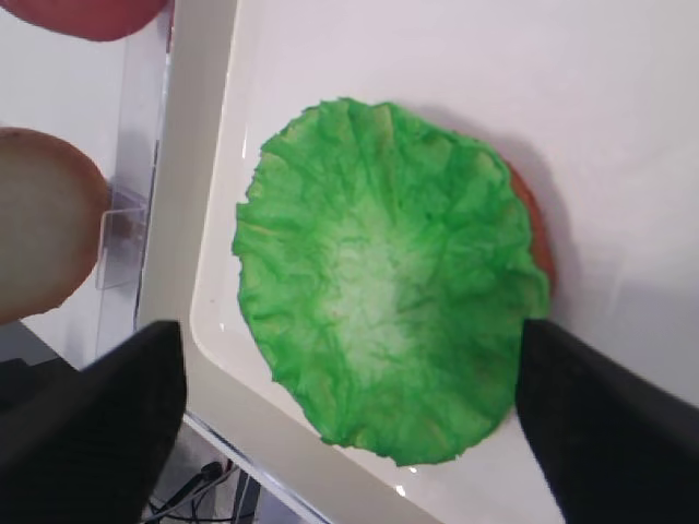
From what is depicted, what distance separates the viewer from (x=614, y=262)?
160 mm

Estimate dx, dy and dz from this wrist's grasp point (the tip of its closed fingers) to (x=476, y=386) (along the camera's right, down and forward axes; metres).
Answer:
(0.037, 0.017, 0.035)

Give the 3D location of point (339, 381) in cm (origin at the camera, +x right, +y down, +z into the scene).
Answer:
(-0.5, 4.6, 18.2)

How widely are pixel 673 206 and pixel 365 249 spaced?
8.9 centimetres

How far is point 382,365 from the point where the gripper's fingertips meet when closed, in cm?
5.4

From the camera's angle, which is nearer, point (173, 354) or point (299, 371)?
point (173, 354)

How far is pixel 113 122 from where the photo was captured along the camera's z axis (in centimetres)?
28.7

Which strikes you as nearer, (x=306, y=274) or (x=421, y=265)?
(x=421, y=265)

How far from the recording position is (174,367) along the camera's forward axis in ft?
0.38

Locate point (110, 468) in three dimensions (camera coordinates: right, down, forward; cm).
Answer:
(-4.0, 3.7, 8.9)

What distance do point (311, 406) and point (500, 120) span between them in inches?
4.55

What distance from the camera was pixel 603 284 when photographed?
0.533 feet

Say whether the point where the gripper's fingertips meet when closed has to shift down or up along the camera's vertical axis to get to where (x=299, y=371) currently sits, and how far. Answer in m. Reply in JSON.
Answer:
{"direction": "down", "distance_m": 0.020}

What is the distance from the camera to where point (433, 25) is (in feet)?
0.59

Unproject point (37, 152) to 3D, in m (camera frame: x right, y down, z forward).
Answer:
(-0.144, -0.042, 0.245)

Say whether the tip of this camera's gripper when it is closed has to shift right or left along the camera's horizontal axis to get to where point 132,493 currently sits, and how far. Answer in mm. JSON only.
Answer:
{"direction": "left", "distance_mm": 39}

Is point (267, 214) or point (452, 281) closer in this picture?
point (452, 281)

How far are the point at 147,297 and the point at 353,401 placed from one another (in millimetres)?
123

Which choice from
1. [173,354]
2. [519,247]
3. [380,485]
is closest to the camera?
[173,354]

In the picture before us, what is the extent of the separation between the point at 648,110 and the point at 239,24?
0.530 feet

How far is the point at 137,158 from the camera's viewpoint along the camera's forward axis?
0.912 ft

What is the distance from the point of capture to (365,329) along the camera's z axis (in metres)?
0.18

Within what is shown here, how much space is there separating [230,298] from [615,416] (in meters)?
0.20

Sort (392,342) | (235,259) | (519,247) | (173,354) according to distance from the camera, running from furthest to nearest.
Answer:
(235,259)
(392,342)
(519,247)
(173,354)

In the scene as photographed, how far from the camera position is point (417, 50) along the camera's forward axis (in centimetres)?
18.4

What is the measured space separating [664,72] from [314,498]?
0.19 meters

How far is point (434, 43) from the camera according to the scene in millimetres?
180
